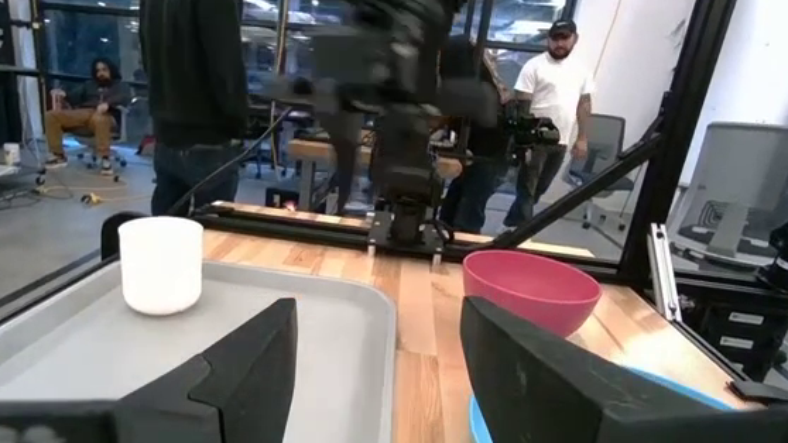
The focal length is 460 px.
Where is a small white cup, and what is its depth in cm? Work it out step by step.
Location: (160, 264)
Opposite edges: (160, 216), (160, 315)
Span in pixels = 315 - 216 = 99 px
Actual span ≈ 11.0 cm
Distance from the camera = focal length * actual span / span in pixels = 460 * 11.0 / 99 = 51.1 cm
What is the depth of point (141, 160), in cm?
496.4
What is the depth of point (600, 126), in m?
3.593
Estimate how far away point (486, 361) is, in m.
0.091
